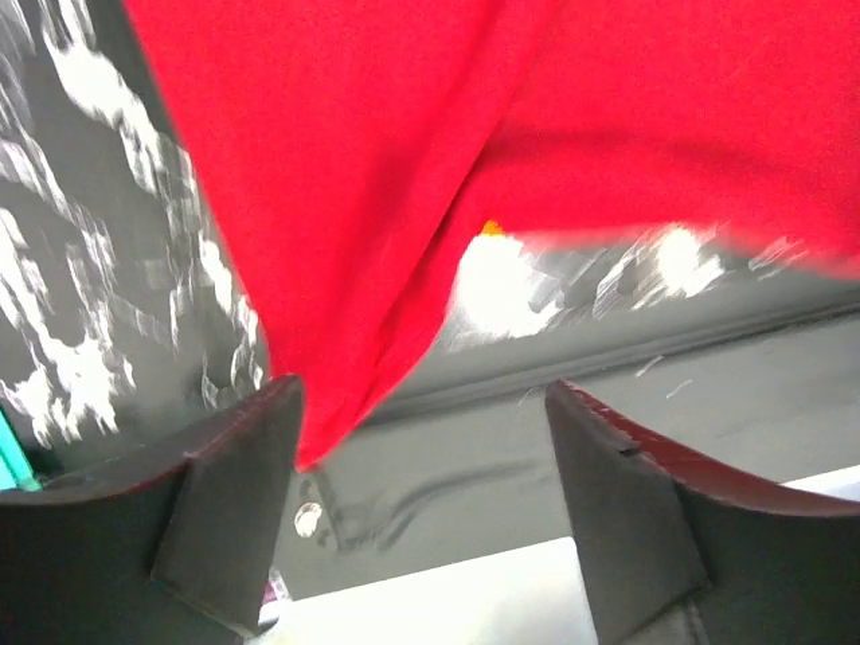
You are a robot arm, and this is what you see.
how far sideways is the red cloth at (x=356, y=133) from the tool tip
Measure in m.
left: 0.037 m
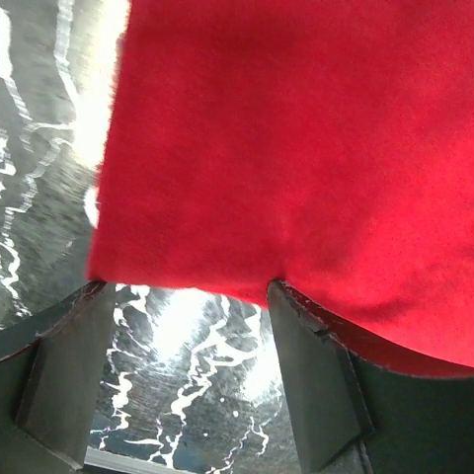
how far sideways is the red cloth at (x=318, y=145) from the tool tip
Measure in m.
right: 0.038 m
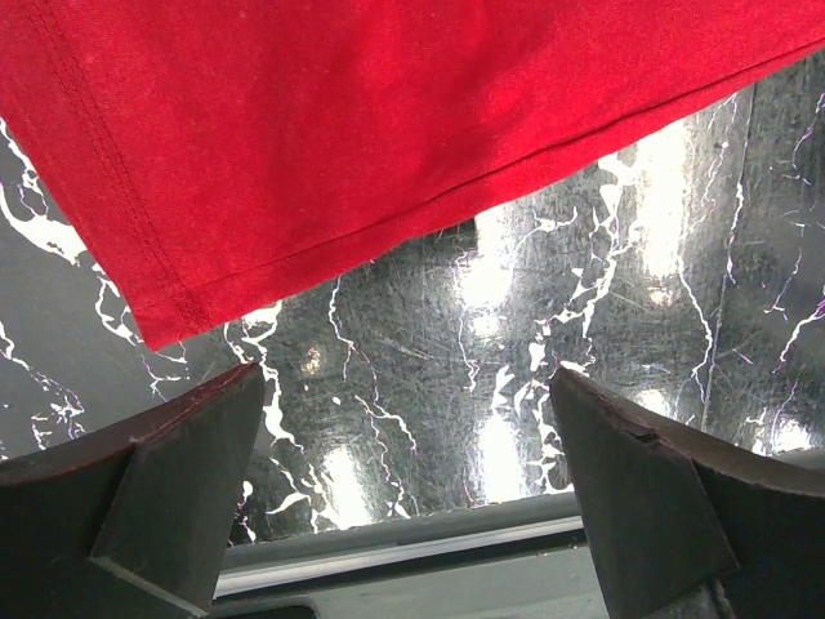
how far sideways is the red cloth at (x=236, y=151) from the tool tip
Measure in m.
left: 0.061 m
